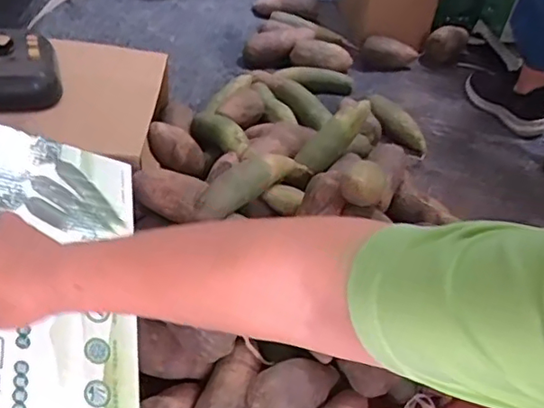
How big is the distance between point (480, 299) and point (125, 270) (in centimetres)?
22.6

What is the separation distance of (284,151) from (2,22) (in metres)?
0.856

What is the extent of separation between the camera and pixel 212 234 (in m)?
0.354

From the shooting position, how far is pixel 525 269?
22.1 centimetres

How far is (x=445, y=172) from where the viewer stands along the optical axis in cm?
119.3

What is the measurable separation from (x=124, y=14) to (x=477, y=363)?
1.599m

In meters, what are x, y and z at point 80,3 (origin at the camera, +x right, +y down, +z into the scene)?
(-0.519, -0.537, 1.588)

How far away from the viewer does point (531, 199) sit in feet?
3.848

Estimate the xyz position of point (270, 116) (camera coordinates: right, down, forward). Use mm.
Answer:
(-3, -186, 1255)

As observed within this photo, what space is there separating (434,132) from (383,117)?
0.409 feet

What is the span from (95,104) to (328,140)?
1.323 ft

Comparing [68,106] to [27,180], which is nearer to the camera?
[27,180]

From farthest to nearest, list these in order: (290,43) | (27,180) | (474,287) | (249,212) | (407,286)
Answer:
1. (290,43)
2. (249,212)
3. (27,180)
4. (407,286)
5. (474,287)

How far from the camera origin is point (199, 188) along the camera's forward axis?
841mm

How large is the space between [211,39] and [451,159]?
28.71 inches

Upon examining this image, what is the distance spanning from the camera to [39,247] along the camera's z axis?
41.5 centimetres

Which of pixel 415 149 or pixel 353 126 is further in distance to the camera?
pixel 415 149

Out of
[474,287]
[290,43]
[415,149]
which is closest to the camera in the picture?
[474,287]

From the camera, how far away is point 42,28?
1.393m

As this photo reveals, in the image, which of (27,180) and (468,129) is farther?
(468,129)

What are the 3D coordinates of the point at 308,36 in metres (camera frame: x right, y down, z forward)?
(0.091, -0.416, 1.476)

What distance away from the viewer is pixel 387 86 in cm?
144.3

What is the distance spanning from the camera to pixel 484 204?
1.141 metres
